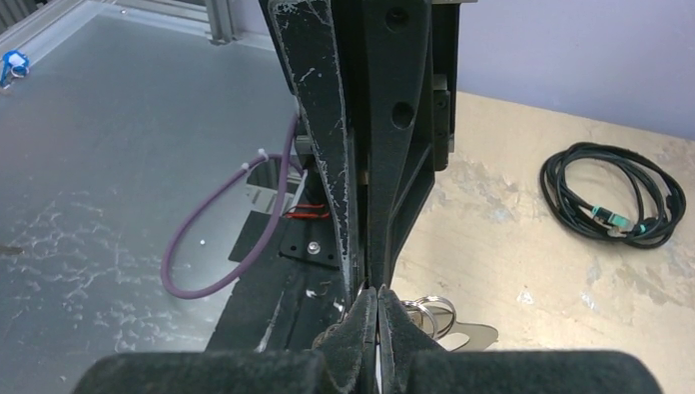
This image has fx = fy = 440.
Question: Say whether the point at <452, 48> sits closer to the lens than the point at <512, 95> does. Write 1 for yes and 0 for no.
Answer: 1

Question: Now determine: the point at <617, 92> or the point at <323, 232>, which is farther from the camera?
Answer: The point at <617, 92>.

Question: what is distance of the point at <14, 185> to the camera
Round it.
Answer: Roughly 51 cm.

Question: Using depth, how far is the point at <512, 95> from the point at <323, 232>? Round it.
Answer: Roughly 40 cm.

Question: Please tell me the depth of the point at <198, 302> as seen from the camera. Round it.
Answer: Roughly 42 cm.

